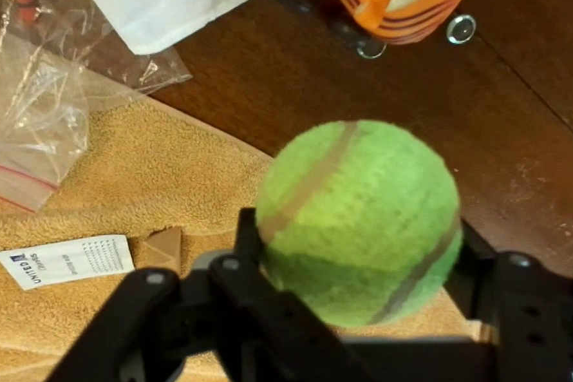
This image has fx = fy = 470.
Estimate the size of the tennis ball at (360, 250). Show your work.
True span ≈ 5.8 cm
Endpoints: (352, 122), (365, 324)
Span in the image = √((365 − 352)² + (324 − 122)²) = 202 px
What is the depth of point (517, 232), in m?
0.443
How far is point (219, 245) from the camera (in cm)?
36.1
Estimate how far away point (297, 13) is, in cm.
28.4
